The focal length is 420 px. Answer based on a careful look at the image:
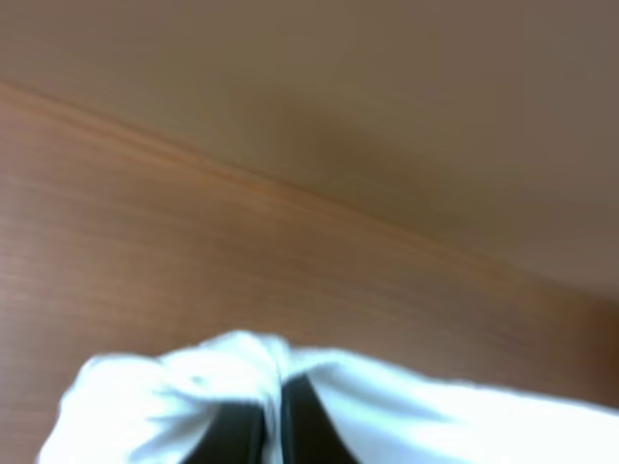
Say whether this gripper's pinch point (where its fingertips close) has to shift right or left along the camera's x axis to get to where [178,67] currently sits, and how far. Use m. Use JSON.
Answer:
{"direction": "left", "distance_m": 0.091}

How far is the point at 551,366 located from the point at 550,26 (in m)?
0.43

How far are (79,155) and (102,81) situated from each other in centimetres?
7.6

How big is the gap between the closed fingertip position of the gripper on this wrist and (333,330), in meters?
0.33

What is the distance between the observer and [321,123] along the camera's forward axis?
35.2 cm

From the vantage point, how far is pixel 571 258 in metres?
0.53

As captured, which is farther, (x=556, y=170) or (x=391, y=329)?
(x=391, y=329)

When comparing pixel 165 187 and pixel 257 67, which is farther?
pixel 165 187

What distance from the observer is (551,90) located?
0.30 metres

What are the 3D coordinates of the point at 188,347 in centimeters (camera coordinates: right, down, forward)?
(-10.2, 9.7, 34.5)

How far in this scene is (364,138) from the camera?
364mm

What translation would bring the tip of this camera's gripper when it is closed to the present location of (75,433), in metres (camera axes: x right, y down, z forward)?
(-0.158, 0.110, 0.189)

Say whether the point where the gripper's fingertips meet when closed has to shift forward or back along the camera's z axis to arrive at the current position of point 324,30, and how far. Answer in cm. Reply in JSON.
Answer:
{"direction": "forward", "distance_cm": 17.8}

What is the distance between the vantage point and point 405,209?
464 mm

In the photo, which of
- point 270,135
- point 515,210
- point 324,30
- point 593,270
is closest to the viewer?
point 324,30

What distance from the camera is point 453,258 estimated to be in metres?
0.54

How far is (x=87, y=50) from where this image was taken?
0.30m

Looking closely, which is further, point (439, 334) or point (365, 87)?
point (439, 334)

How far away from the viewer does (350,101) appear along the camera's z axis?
326mm

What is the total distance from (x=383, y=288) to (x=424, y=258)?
8.0 cm

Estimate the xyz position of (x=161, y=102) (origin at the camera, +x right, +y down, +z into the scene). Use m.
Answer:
(-0.127, -0.111, 0.349)

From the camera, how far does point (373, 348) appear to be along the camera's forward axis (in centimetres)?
42.9

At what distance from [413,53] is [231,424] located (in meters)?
0.28

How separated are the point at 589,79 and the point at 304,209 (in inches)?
10.52

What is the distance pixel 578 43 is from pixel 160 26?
0.27 m

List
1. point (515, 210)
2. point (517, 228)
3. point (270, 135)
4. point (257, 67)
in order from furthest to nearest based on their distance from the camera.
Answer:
point (517, 228) → point (515, 210) → point (270, 135) → point (257, 67)

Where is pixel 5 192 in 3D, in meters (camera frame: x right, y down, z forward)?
(-0.252, -0.033, 0.326)
